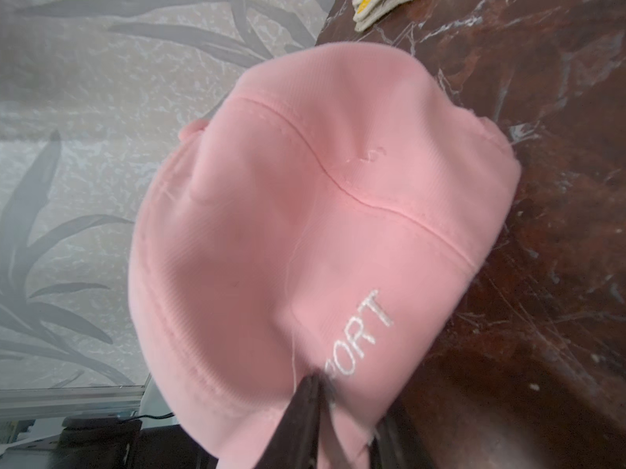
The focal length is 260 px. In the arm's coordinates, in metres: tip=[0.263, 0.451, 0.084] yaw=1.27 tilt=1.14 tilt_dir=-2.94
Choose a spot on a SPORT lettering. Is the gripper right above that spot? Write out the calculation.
SPORT lettering: at (360, 332)
Where the gripper would land: (445, 384)
Offset right in the image ≈ 0.015 m (as if seen from straight overhead; perspective puts the point's pixel left of the landing spot)
Offset up in the image ≈ 0.015 m
Image right, in the arm's axes = (cos(yaw), sin(yaw)) = (cos(1.27), sin(1.27)) = (0.296, 0.955)
Image up, in the arm's axes = (-sin(yaw), cos(yaw)) = (-0.955, 0.296)
Move = offset right * image right + offset up * image up = 0.015 * (0.296, 0.955) + 0.015 * (-0.955, 0.296) = (-0.010, 0.019) m
New position = tip + move = (0.263, 0.451) + (-0.010, 0.019) = (0.253, 0.470) m
Distance to move = sqrt((-0.010)^2 + 0.019^2) = 0.021 m
Lined up (within 0.02 m)? 0.021 >= 0.02, so no
